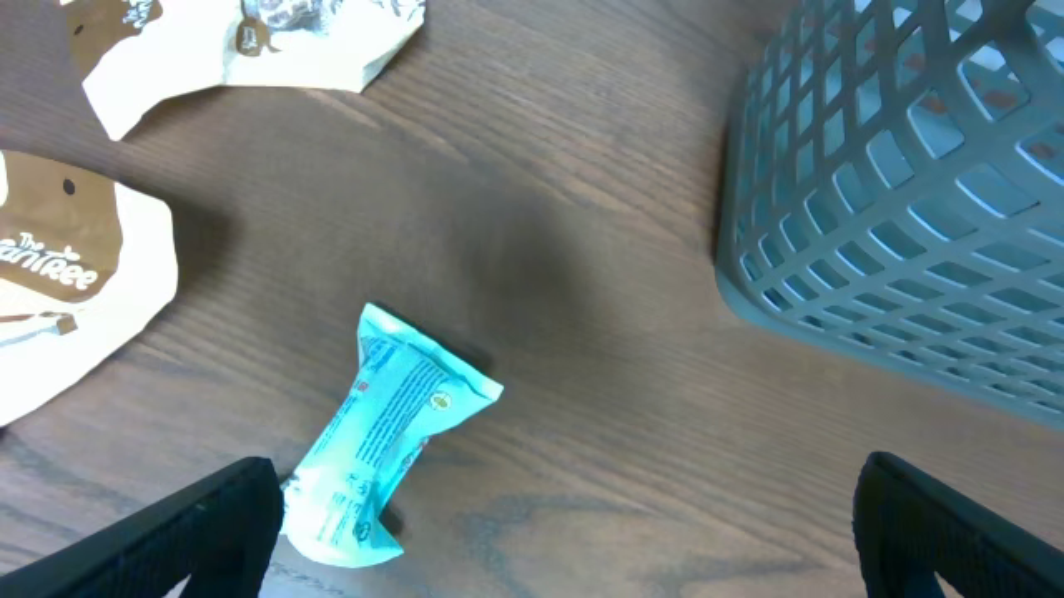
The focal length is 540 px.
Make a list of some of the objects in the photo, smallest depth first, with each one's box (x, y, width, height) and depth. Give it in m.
gray plastic basket: [717, 0, 347, 427]; 0.224 m
light blue packet: [281, 304, 221, 264]; 0.257 m
white and brown wrapper: [0, 151, 178, 274]; 0.260 m
white and brown wrapper: [60, 0, 364, 140]; 0.292 m

